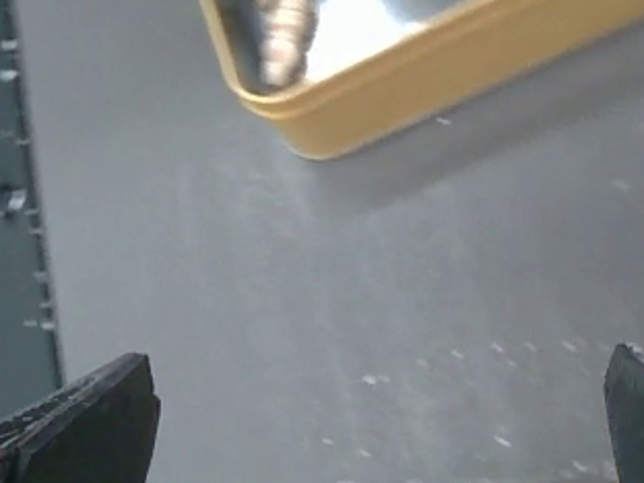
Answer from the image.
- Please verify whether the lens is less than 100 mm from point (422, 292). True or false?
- false
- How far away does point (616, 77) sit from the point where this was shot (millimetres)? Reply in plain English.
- Depth: 321 mm.
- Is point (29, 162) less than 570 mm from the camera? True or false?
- true
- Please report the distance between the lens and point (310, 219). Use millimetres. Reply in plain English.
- Approximately 348 mm.
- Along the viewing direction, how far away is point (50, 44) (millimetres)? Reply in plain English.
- Depth: 419 mm.
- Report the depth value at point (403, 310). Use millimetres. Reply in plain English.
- It's about 324 mm away.
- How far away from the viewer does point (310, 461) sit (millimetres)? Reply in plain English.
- I'd say 319 mm.
